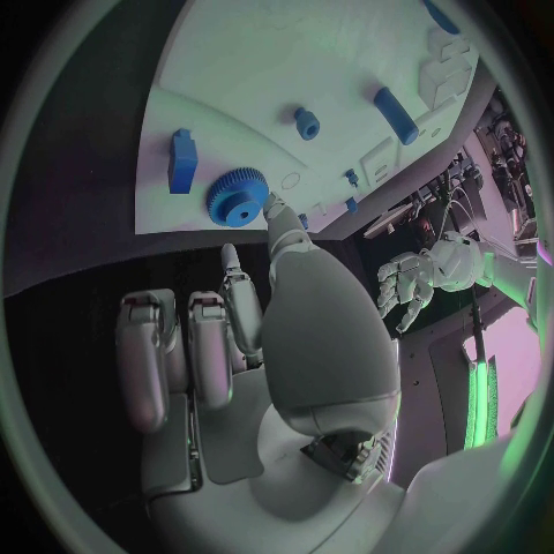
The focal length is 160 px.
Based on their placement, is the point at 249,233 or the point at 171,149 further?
the point at 249,233

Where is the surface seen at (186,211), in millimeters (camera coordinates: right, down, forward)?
(-82, -50, 130)

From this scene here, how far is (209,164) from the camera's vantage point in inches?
3.92

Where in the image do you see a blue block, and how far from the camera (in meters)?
(181,159), 0.060 meters

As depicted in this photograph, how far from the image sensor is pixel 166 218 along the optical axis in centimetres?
12.3

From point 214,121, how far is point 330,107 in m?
0.078

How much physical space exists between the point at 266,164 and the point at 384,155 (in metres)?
0.174

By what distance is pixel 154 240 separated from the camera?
5.50 inches

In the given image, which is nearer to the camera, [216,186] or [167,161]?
[167,161]

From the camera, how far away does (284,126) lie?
0.277 ft

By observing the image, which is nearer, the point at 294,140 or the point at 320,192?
the point at 294,140

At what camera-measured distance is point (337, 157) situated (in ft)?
0.499

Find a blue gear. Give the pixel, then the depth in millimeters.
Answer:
(237, 196), 123 millimeters

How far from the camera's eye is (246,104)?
63 millimetres

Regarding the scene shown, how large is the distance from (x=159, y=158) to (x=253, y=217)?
95mm

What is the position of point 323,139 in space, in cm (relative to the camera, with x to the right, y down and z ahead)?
(4.3, -9.3, 10.7)

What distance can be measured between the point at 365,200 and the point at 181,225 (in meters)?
0.397

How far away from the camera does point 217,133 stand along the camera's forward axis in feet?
0.264

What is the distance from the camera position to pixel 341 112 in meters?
0.084
